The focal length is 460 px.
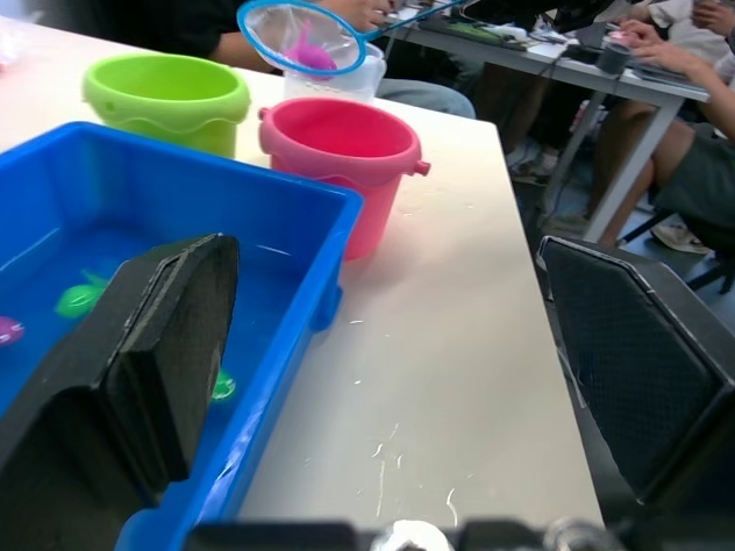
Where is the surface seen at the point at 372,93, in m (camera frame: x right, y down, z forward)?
(0.004, -0.155, 0.386)

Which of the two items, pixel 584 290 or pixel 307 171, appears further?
pixel 307 171

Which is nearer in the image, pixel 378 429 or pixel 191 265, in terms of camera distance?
pixel 191 265

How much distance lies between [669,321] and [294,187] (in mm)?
235

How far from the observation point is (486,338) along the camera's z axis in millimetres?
314

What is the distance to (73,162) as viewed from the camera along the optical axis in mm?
277

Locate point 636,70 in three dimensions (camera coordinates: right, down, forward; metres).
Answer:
(0.639, -0.487, 1.064)

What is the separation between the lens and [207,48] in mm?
815

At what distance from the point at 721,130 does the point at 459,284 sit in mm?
1117

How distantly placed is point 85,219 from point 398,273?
22.0 cm

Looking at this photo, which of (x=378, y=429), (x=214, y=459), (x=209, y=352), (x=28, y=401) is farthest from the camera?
(x=378, y=429)

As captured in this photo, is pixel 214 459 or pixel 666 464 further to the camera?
pixel 214 459

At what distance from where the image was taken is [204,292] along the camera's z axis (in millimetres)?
74

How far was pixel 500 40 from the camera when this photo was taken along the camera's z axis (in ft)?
3.519

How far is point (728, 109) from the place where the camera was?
104.2 centimetres

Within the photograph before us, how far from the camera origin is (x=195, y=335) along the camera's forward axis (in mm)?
70

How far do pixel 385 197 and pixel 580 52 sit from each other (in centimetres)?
105.8

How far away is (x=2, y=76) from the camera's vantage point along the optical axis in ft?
1.643

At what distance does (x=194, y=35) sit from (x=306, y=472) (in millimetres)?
855

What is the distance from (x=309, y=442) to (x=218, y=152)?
22.2cm

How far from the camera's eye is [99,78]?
1.054 feet

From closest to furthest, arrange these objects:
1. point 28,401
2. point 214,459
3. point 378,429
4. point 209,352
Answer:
point 28,401 → point 209,352 → point 214,459 → point 378,429

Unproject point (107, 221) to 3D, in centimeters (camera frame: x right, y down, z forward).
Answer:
(-17.8, -3.7, 30.8)
